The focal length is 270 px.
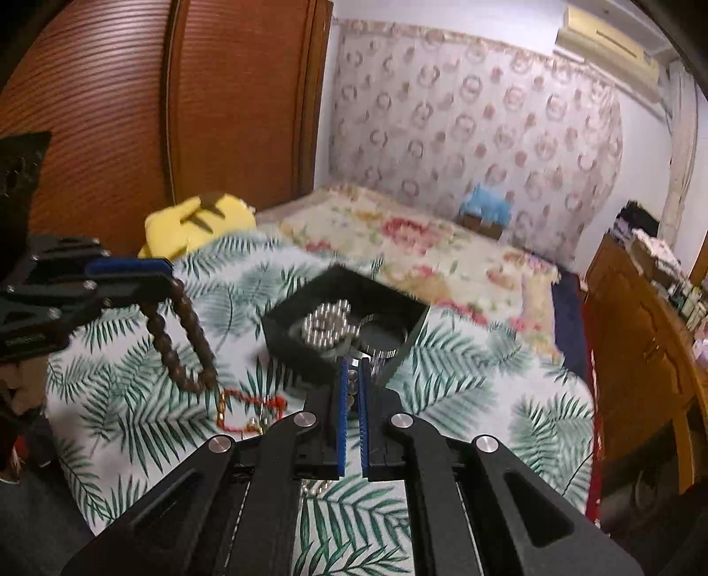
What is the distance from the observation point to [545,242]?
1634 millimetres

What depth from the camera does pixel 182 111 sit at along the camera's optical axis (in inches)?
24.12

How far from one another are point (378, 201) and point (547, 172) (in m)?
1.29

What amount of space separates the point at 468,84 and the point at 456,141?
0.47 m

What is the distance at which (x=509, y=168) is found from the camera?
1.56 meters

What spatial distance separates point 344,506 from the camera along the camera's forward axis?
0.575 feet

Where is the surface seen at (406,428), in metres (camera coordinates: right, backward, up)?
(0.017, -0.076, -0.039)

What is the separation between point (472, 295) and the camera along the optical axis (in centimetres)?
88.1

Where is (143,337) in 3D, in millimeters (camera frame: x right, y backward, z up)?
(-272, -276, -50)

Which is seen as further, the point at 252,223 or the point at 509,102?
the point at 509,102

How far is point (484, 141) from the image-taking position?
1.55 meters

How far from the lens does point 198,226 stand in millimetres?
661

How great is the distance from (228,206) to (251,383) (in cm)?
64.8

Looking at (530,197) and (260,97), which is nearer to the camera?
(260,97)

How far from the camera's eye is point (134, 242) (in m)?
0.71

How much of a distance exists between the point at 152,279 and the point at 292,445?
0.381 feet

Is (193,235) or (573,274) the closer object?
(193,235)
